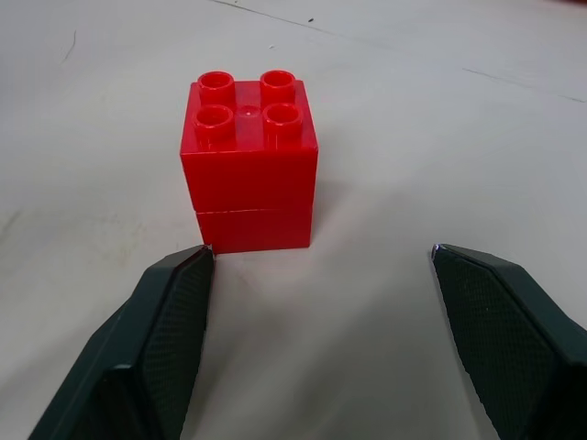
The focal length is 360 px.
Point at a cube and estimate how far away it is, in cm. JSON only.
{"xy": [250, 165], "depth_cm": 8.4}
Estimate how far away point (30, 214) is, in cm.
11.3
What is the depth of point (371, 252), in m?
0.106
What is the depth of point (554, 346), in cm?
5.8
